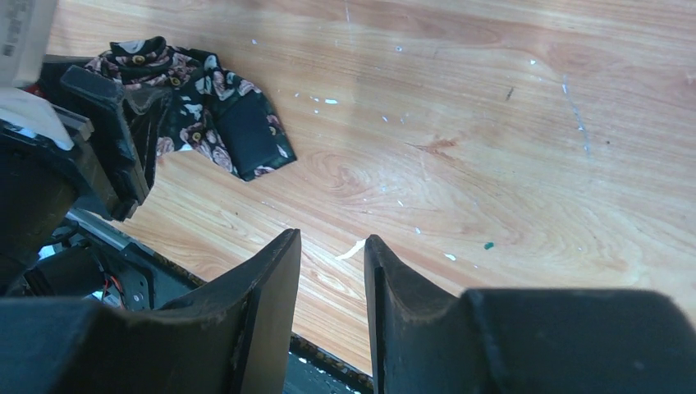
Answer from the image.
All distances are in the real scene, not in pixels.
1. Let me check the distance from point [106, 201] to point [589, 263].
Looks like 25.9 cm.
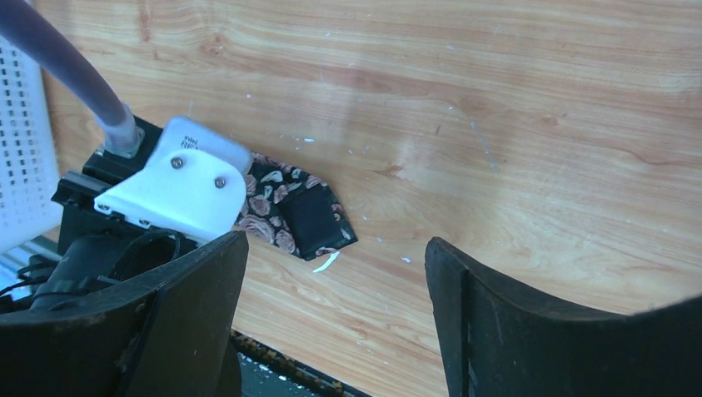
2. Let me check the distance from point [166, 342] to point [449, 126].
Looks like 22.1 cm.
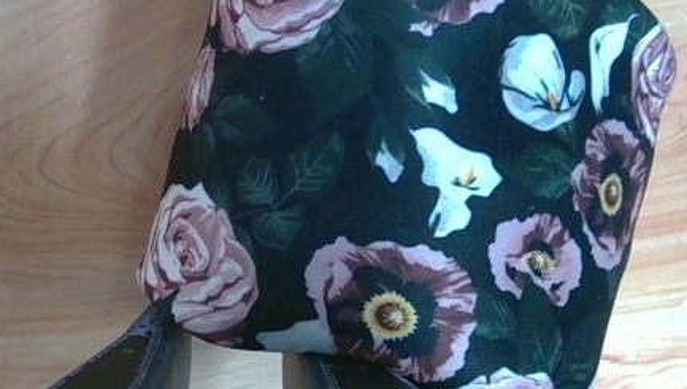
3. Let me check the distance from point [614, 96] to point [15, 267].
Looks like 11.1 cm.
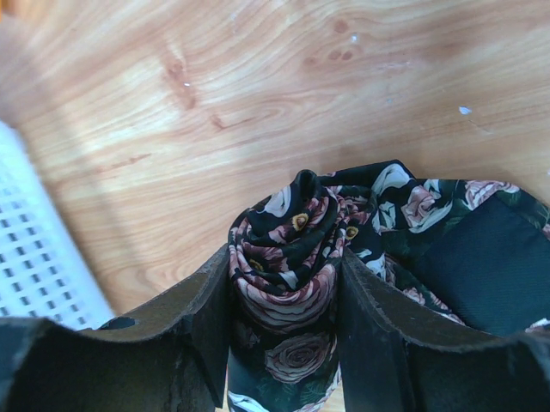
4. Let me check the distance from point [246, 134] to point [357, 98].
Looks like 6.0 cm.
